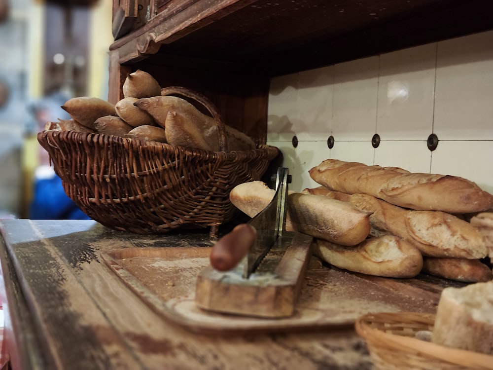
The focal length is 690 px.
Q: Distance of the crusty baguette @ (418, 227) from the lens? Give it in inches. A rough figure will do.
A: 44in
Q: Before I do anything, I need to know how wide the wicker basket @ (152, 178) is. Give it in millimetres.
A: 397mm
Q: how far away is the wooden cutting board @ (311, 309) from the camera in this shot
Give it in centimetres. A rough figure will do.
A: 93cm
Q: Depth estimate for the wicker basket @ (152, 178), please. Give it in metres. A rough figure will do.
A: 1.31m
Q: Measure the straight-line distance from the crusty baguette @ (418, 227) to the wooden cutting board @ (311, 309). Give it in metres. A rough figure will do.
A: 0.28m
